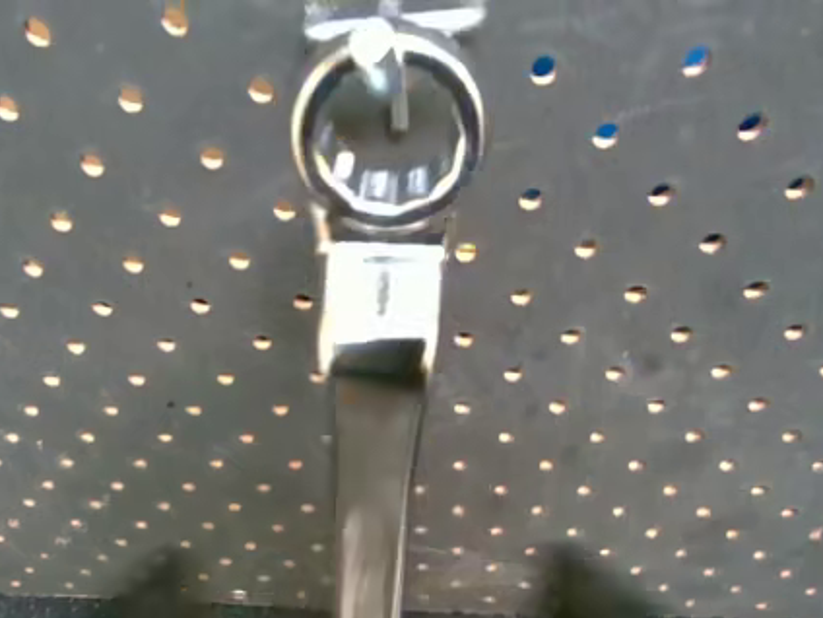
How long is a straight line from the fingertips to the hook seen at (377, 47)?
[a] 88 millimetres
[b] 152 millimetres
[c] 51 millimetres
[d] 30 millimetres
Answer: [a] 88 millimetres
